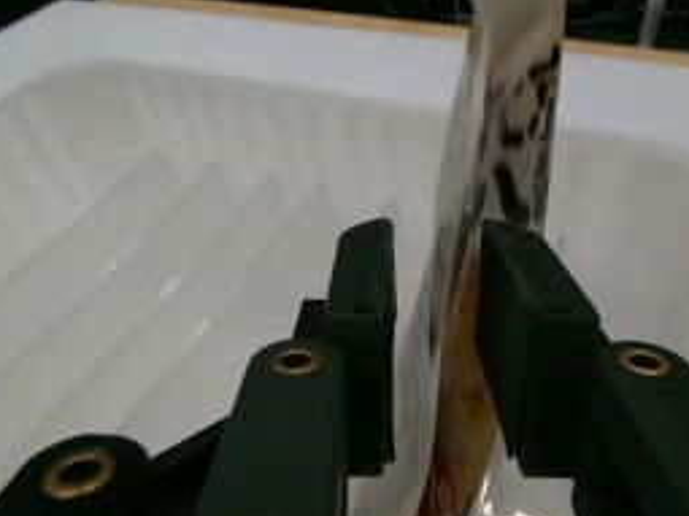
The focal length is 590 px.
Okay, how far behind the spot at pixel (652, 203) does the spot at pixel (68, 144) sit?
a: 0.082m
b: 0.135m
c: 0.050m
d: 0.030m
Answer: a
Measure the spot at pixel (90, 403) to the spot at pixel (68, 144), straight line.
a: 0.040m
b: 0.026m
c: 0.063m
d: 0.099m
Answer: d
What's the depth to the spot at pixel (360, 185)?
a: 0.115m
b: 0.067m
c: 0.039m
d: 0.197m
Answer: d
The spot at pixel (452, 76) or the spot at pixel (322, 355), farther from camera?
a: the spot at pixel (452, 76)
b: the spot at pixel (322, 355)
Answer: a
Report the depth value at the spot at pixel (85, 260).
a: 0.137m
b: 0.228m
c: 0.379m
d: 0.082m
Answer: b
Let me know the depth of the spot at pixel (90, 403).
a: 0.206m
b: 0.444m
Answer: a
